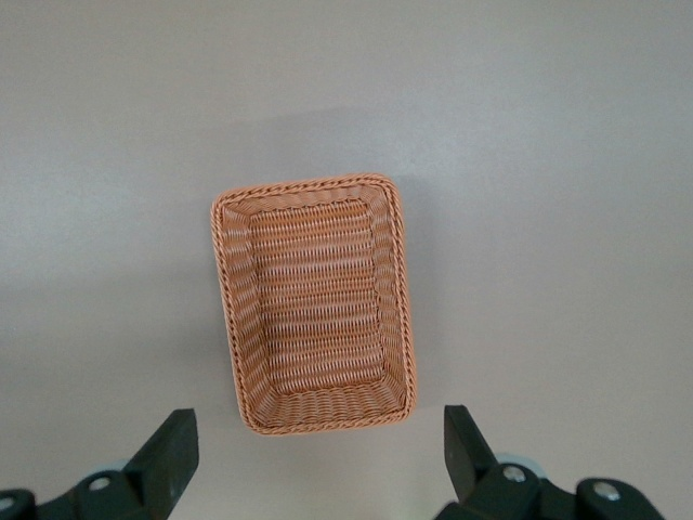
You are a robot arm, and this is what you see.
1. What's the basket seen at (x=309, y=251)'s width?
Probably around 9.5 inches.
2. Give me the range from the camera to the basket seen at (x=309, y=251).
Close to 23.5 inches.
